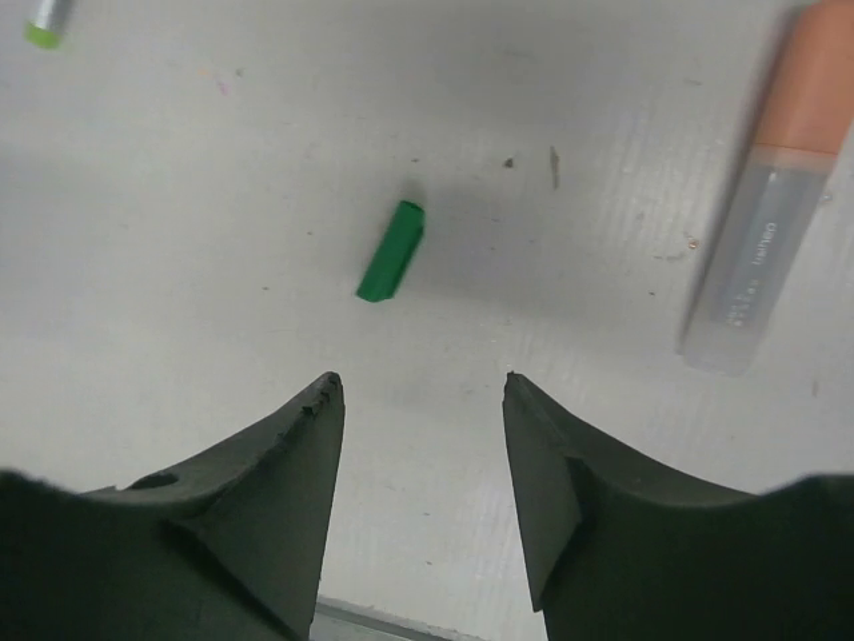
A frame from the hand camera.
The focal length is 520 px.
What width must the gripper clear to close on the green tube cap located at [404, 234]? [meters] Around 0.013 meters, I'd say.
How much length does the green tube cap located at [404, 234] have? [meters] My estimate is 0.042 meters.
